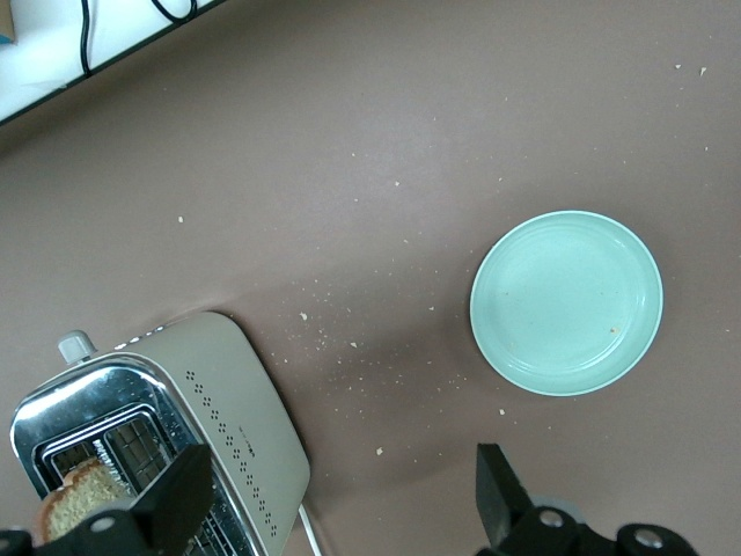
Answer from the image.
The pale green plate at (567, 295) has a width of 20 centimeters.
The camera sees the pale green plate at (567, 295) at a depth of 48 centimeters.
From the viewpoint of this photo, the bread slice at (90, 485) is 36 centimeters away.
